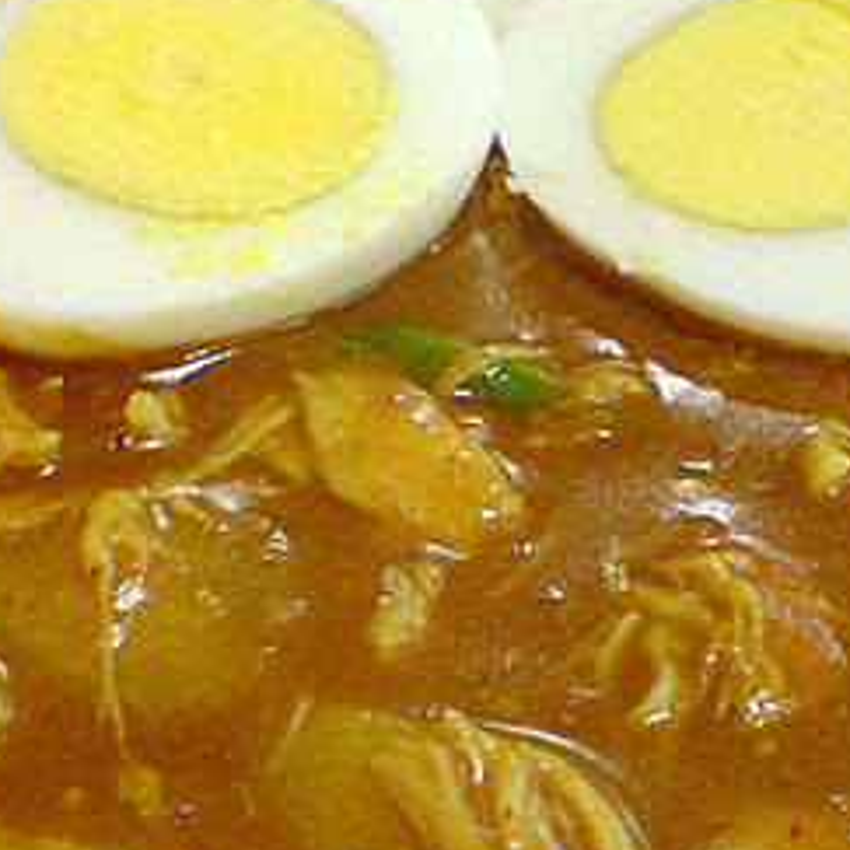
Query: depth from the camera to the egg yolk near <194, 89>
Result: I'd estimate 21.6 centimeters.
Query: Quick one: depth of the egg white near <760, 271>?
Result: Around 21.2 centimeters.
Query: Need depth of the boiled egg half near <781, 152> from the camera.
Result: 21.7 centimeters from the camera.
